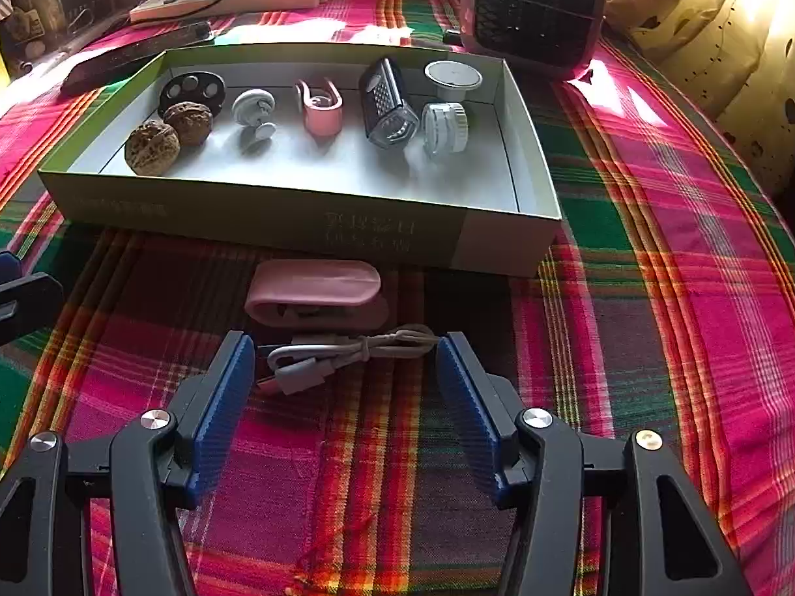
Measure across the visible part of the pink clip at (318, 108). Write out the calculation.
Real size ≈ 2.4 cm
Edges: (299, 109), (342, 107)
Apparent size = √((342 − 299)² + (109 − 107)²) = 43 px
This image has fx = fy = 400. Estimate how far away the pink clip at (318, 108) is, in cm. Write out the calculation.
Depth = focal length × real size ÷ apparent size = 400 × 2.4 ÷ 43 = 22.3 cm
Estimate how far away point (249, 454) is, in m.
0.116
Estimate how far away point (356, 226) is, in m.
0.148
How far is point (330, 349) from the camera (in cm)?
12.6
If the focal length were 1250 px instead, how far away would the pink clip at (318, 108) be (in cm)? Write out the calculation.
Depth = focal length × real size ÷ apparent size = 1250 × 2.4 ÷ 43 = 69.8 cm
